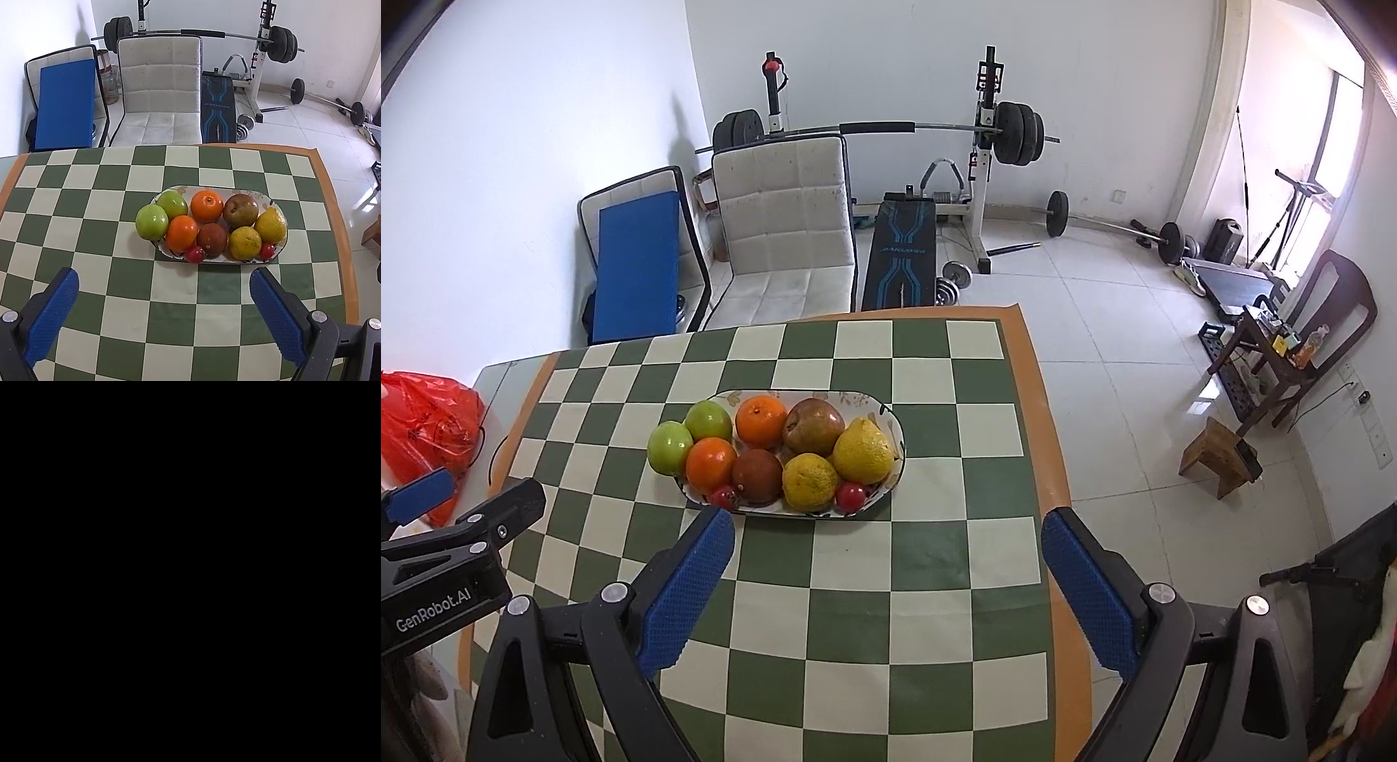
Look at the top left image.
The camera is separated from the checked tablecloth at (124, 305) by 0.340m.
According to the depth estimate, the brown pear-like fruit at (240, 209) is 0.393m from the camera.
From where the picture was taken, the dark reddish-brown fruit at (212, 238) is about 0.364m away.
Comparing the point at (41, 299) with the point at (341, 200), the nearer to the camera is the point at (41, 299).
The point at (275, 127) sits 1.852m from the camera.
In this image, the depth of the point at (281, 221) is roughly 0.380m.
